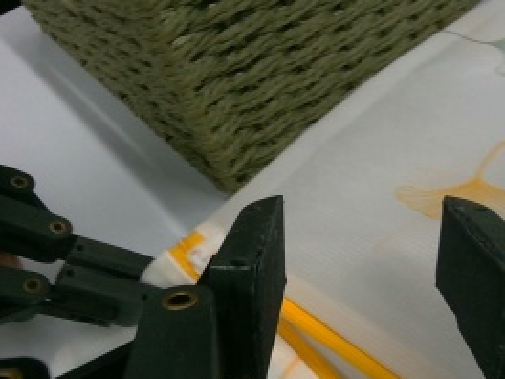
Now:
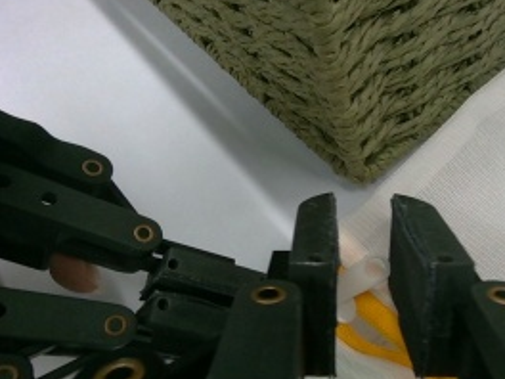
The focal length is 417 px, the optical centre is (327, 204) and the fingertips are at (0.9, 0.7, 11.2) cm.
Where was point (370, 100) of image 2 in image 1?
[228, 132]
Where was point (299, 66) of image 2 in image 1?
[177, 110]
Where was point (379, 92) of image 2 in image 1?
[236, 127]
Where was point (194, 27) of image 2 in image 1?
[112, 84]
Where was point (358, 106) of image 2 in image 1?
[219, 136]
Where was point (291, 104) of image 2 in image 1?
[182, 139]
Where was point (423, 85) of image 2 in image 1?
[274, 122]
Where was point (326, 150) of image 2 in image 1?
[208, 172]
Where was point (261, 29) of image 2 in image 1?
[151, 85]
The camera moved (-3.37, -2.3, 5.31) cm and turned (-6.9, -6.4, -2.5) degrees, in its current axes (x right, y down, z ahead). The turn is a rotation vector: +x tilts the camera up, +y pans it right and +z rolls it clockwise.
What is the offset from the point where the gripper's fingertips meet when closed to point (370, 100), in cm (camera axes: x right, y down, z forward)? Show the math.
Match in image 1: (228, 132)
Lens distortion: small
With the camera's turn undone = (228, 132) rotated by (6.9, 6.4, 2.5) degrees = (278, 78)
Disparity in x = 278 - 370 = -92 px
Pixels from centre = 278 - 327 = -49 px
Depth = (focal length × move right - pixels from centre × move ahead) / disparity = (417 × (-3.37) - (-49) × 5.31) / (-92) = (-1405.29 - (-260.19)) / (-92) = -1145.1 / (-92) = 12.4 cm
Right of the camera = (x - centre x) × depth / focal length = (370 - 327) × 12.4 / 417 = 1.3 cm
Down from the camera = (y - centre y) × depth / focal length = (100 - 204) × 12.4 / 417 = -3.1 cm
Offset = (right, down, depth) - fingertips = (1.3, -3.1, 12.4) - (0.9, 0.7, 11.2) = (0.4, -3.8, 1.2) cm
Would closing now pinch that exact spot? no
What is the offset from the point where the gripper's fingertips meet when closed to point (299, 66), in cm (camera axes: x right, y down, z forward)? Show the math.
Match in image 1: (177, 110)
Lens distortion: small
With the camera's turn undone = (177, 110) rotated by (6.9, 6.4, 2.5) degrees = (229, 54)
Disparity in x = 229 - 299 = -70 px
Pixels from centre = 229 - 327 = -98 px
Depth = (focal length × move right - pixels from centre × move ahead) / disparity = (417 × (-3.37) - (-98) × 5.31) / (-70) = (-1405.29 - (-520.38)) / (-70) = -884.91 / (-70) = 12.6 cm
Right of the camera = (x - centre x) × depth / focal length = (299 - 327) × 12.6 / 417 = -0.8 cm
Down from the camera = (y - centre y) × depth / focal length = (66 - 204) × 12.6 / 417 = -4.2 cm
Offset = (right, down, depth) - fingertips = (-0.8, -4.2, 12.6) - (0.9, 0.7, 11.2) = (-1.7, -4.9, 1.4) cm
Would closing now pinch that exact spot? no
